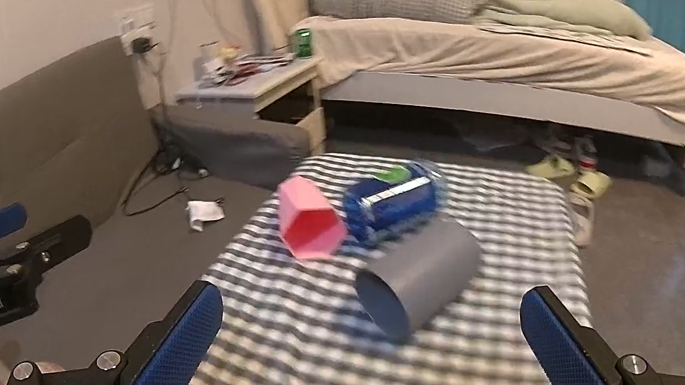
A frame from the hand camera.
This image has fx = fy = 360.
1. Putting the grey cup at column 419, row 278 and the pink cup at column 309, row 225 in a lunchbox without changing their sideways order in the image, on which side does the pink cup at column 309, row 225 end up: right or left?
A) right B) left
B
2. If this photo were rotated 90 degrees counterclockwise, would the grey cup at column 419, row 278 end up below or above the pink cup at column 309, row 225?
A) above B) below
A
